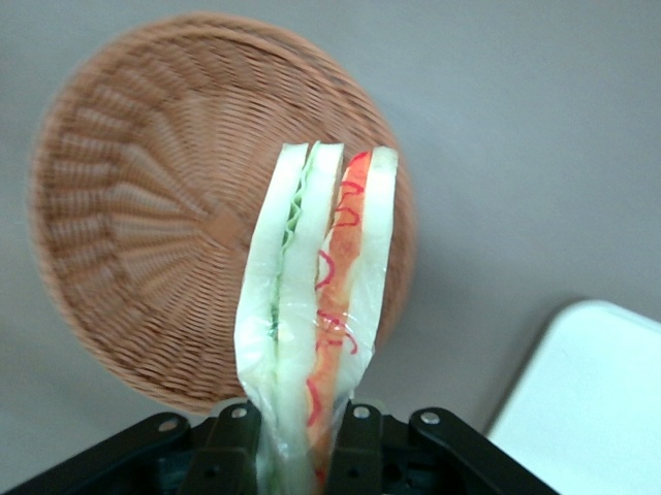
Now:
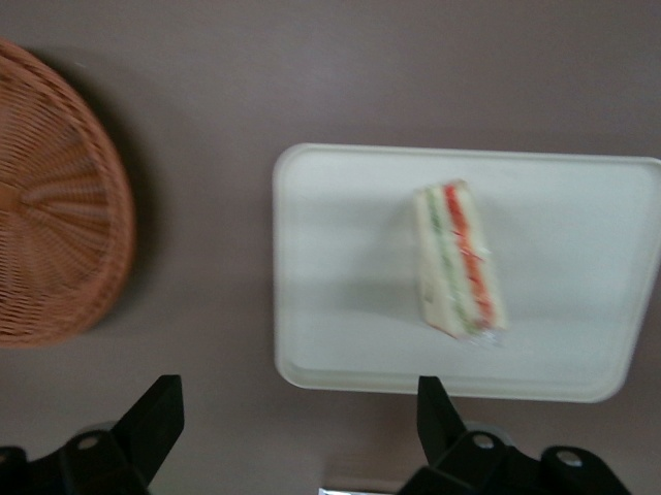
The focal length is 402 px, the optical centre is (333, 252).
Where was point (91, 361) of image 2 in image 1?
hidden
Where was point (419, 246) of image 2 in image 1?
out of view
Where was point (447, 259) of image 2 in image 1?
out of view
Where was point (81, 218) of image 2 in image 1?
hidden
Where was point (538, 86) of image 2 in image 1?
out of view
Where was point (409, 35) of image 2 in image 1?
out of view
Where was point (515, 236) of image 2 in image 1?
out of view
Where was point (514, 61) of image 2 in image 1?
out of view
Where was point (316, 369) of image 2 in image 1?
out of view
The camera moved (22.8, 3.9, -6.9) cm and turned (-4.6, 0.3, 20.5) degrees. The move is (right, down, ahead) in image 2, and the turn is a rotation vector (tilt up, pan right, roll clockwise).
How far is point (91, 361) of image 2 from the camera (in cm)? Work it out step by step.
Same point in image 1: hidden, so can't triangulate
Estimated depth ≈ 46.3 cm
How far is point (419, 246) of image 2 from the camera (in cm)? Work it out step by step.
Same point in image 1: out of view, so can't triangulate
Estimated depth ≈ 40.5 cm
